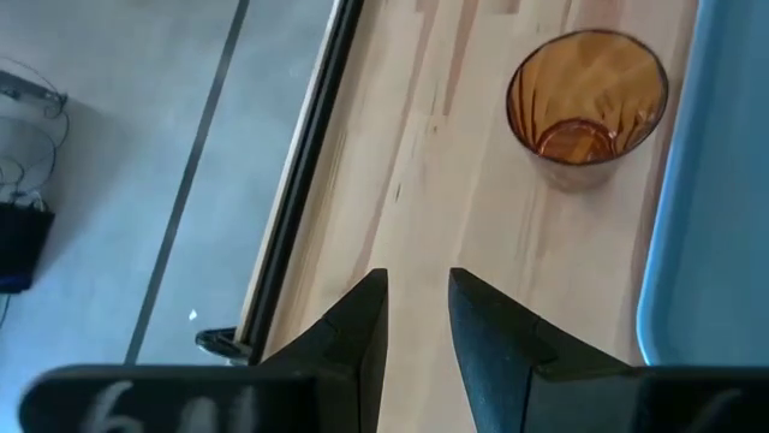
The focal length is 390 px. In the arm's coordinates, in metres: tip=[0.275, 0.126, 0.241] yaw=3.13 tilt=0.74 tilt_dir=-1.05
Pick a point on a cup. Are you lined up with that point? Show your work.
Cup: pixel (585, 98)
Where the gripper would land if it went straight down: (526, 313)
Offset right in the image ≈ 0.065 m
Offset up in the image ≈ 0.160 m
Image right, in the arm's axes = (cos(yaw), sin(yaw)) = (cos(3.13), sin(3.13)) = (-1.000, 0.012)
Image up, in the arm's axes = (-sin(yaw), cos(yaw)) = (-0.012, -1.000)
Move = offset right * image right + offset up * image up = 0.065 * (-1.000, 0.012) + 0.160 * (-0.012, -1.000) = (-0.067, -0.159) m
New position = tip + move = (0.275, 0.126) + (-0.067, -0.159) = (0.208, -0.033) m
Length of the move = sqrt((-0.067)^2 + (-0.159)^2) = 0.173 m
Lined up (within 0.02 m)? 0.173 >= 0.02, so no
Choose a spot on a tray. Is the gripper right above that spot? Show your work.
Tray: pixel (703, 318)
Where the gripper would land if it went straight down: (526, 313)
Offset right in the image ≈ 0.122 m
Offset up in the image ≈ -0.006 m
Image right, in the arm's axes = (cos(yaw), sin(yaw)) = (cos(3.13), sin(3.13)) = (-1.000, 0.012)
Image up, in the arm's axes = (-sin(yaw), cos(yaw)) = (-0.012, -1.000)
Move = offset right * image right + offset up * image up = 0.122 * (-1.000, 0.012) + (-0.006) * (-0.012, -1.000) = (-0.122, 0.007) m
New position = tip + move = (0.275, 0.126) + (-0.122, 0.007) = (0.153, 0.133) m
Length of the move = sqrt((-0.122)^2 + 0.007^2) = 0.122 m
Lined up (within 0.02 m)? 0.122 >= 0.02, so no
